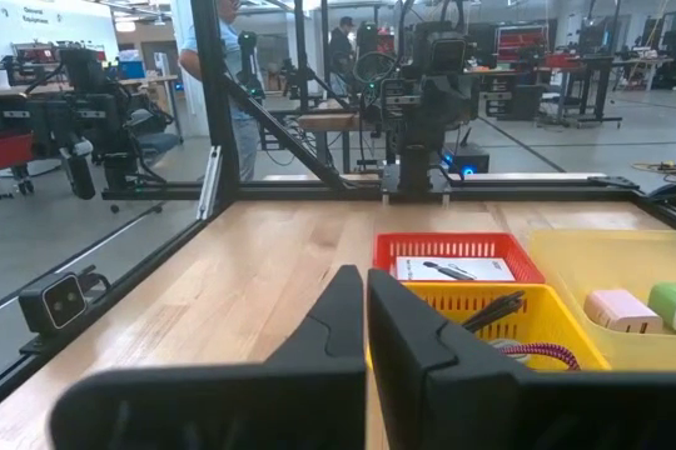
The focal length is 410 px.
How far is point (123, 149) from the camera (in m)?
0.793
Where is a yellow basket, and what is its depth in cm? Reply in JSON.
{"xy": [541, 324], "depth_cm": 34.6}
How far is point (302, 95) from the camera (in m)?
2.080
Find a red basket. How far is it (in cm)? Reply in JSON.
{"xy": [396, 244], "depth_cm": 47.2}
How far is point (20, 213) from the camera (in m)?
3.122
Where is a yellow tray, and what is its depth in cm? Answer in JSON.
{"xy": [588, 261], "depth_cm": 43.3}
